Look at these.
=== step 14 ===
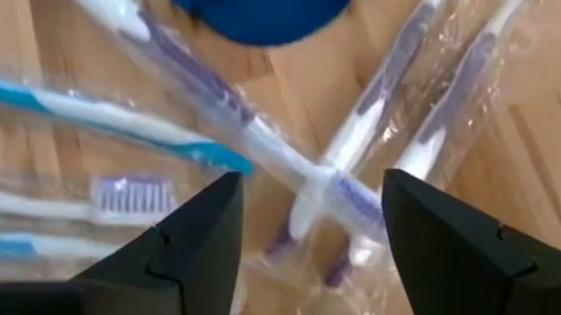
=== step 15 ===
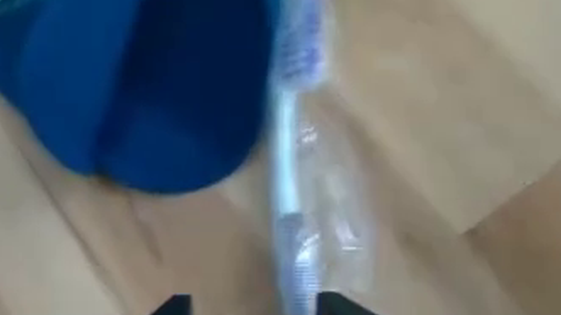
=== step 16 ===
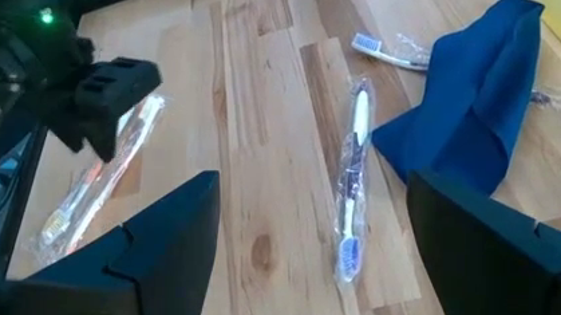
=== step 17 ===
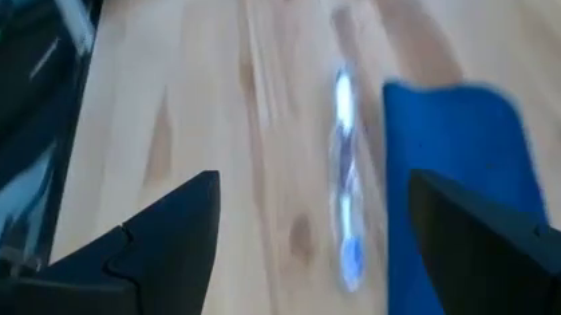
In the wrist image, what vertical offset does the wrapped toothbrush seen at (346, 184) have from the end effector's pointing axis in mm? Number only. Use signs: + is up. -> -114
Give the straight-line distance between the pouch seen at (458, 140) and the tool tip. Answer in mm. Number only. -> 233
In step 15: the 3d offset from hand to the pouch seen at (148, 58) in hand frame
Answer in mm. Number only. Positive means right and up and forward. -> [-29, 44, 66]
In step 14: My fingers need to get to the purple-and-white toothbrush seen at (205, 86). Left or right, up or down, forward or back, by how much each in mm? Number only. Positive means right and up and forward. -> [-39, 6, 65]
